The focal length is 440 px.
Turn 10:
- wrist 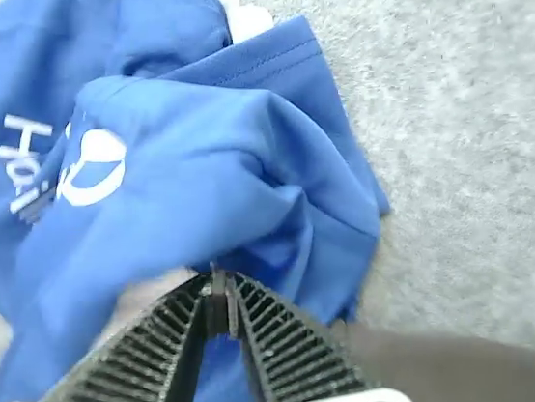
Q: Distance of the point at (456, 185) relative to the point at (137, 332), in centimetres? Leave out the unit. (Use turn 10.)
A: 16.3
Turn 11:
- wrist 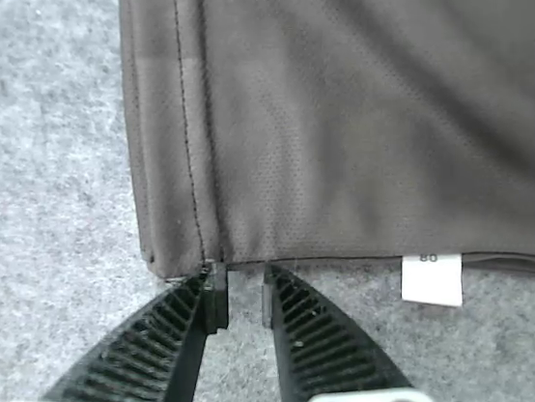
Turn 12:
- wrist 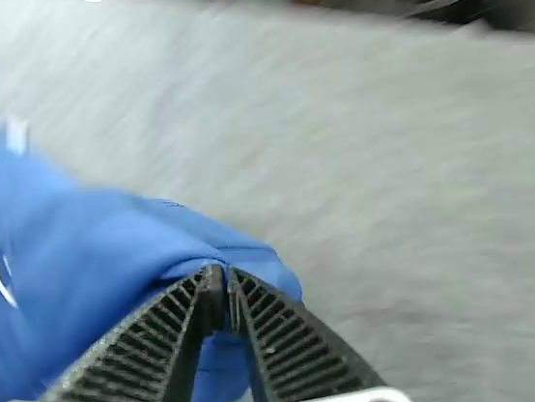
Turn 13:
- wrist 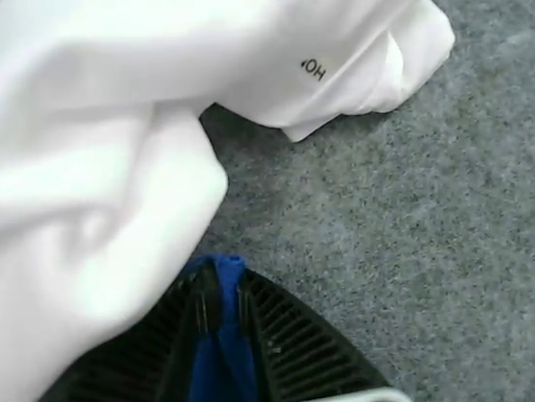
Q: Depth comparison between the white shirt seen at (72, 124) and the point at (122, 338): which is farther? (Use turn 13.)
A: point at (122, 338)
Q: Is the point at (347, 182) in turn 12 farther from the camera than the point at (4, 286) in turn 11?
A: Yes
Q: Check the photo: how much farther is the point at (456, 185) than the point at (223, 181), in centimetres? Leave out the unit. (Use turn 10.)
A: 8.5
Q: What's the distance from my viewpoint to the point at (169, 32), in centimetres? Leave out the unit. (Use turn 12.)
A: 42.9
